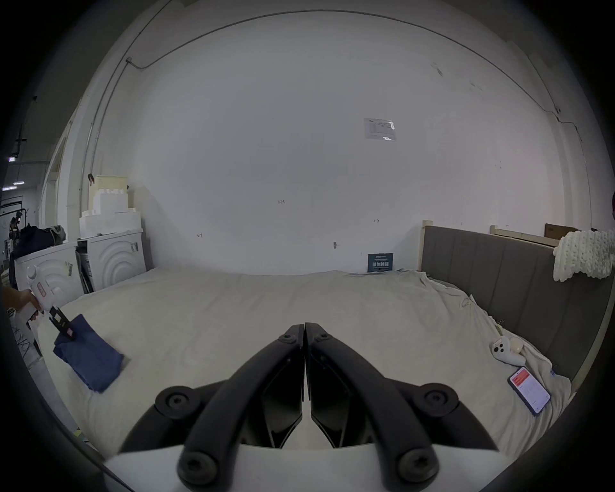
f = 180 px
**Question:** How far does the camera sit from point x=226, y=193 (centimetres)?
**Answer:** 115.3

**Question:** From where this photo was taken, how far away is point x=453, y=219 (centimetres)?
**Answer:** 108.0

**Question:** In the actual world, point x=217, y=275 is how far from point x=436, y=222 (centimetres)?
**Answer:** 156.4

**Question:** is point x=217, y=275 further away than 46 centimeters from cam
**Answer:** yes

